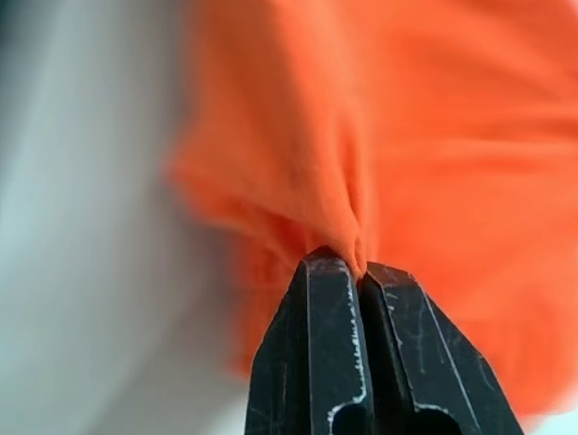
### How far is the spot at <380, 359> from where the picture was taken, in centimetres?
6.6 cm

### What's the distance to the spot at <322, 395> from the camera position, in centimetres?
5.7 cm

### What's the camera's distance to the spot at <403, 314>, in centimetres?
6.9 cm

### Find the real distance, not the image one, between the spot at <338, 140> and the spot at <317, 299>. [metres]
0.034 m

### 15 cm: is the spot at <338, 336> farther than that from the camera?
no

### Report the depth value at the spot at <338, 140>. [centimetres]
9.2 cm

